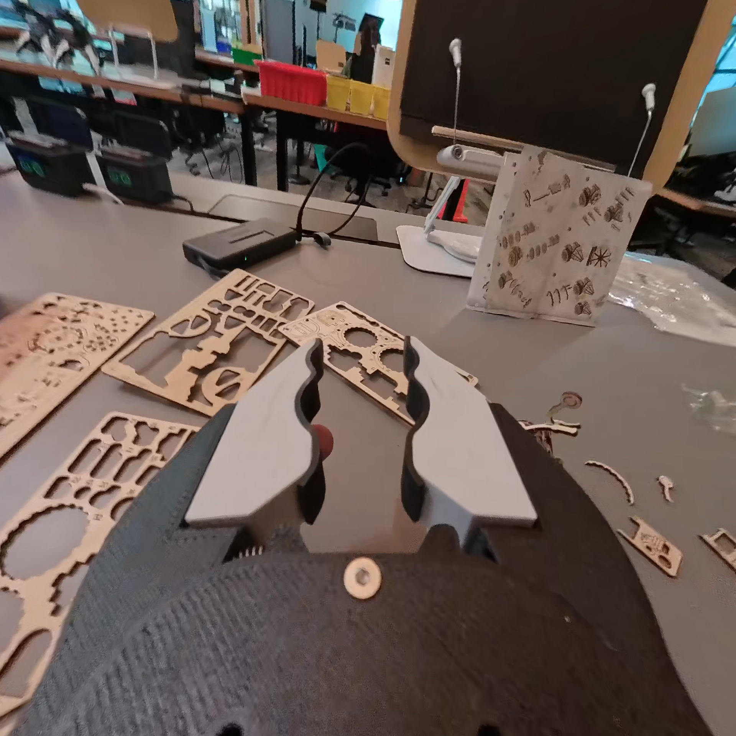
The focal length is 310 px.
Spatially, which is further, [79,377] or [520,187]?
[520,187]

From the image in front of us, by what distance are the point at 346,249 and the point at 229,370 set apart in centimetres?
27.6

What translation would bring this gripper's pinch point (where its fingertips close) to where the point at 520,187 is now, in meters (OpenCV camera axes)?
(0.156, -0.170, 0.163)

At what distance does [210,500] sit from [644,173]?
0.52 meters

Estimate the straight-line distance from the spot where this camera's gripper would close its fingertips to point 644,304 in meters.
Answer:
0.53

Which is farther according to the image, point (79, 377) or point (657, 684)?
point (79, 377)

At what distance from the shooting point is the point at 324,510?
180 millimetres

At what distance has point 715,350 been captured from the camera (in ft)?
1.31

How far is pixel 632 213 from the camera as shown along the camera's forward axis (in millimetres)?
352

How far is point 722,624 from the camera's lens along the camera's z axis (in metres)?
0.17

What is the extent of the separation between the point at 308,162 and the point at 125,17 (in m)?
2.71

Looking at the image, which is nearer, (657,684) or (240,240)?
(657,684)

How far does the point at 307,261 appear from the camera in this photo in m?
0.40

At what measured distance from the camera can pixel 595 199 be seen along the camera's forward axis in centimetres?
34.3

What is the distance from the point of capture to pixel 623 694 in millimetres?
39

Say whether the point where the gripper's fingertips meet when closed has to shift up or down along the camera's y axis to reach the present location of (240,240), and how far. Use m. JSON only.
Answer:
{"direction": "up", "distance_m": 0.134}

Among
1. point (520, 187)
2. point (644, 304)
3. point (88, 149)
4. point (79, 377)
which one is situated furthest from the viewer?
point (644, 304)

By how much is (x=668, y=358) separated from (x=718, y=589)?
277 millimetres

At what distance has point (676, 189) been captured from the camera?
1842mm

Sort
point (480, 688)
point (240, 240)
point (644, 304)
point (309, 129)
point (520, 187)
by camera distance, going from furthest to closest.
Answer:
point (309, 129)
point (644, 304)
point (240, 240)
point (520, 187)
point (480, 688)

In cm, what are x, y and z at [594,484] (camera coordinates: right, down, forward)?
(16.3, 8.4, 22.3)

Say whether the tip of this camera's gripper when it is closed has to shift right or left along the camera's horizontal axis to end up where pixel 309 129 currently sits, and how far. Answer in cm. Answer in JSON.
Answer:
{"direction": "left", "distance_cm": 29.2}

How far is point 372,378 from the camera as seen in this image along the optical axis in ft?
0.86

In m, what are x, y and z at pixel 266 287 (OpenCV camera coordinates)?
(-0.110, -0.087, 0.333)

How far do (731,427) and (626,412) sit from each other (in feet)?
0.34

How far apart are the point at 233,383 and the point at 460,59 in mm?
364

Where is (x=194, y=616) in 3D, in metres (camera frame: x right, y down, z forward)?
(-0.026, 0.037, 0.046)
